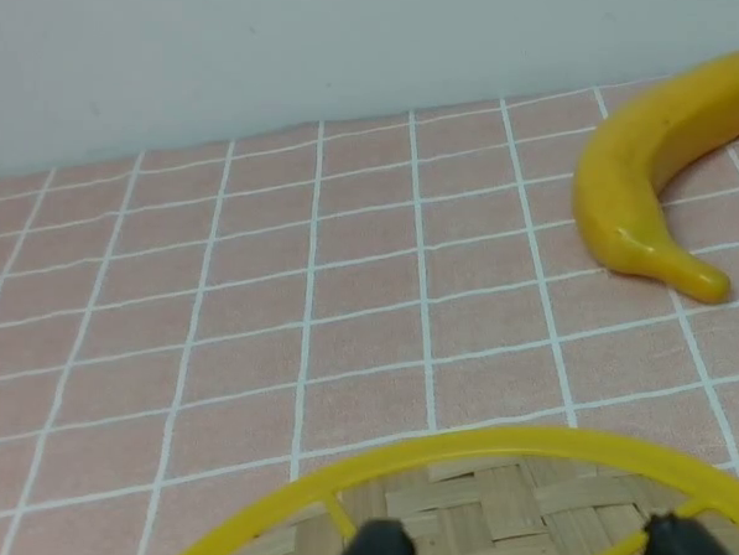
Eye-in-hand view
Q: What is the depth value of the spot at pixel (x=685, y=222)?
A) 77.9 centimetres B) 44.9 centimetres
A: B
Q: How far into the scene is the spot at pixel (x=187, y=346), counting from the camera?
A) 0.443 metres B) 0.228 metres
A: A
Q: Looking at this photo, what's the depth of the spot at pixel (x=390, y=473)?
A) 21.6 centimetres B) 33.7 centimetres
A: B
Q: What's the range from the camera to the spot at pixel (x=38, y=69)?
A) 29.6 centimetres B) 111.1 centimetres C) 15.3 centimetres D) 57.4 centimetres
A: D
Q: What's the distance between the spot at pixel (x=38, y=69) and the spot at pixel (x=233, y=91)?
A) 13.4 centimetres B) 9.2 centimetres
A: B
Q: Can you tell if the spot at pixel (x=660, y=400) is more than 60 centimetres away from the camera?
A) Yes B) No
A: B
